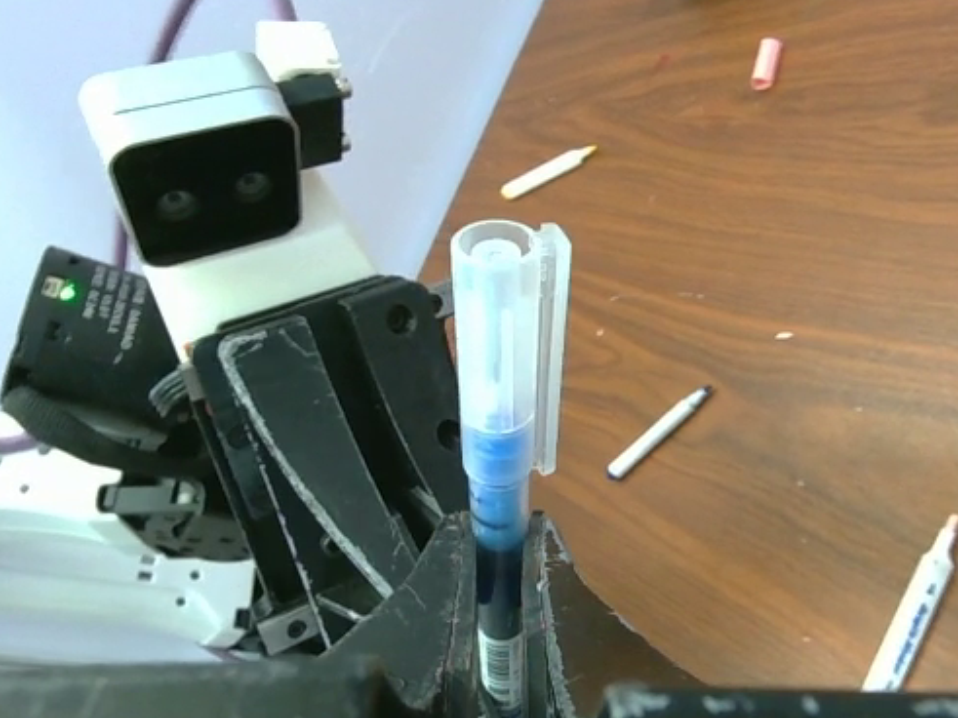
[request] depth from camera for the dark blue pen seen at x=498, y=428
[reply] 10.9 cm
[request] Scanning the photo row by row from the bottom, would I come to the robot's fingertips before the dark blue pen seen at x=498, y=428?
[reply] yes
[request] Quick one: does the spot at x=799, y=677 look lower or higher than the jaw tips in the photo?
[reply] lower
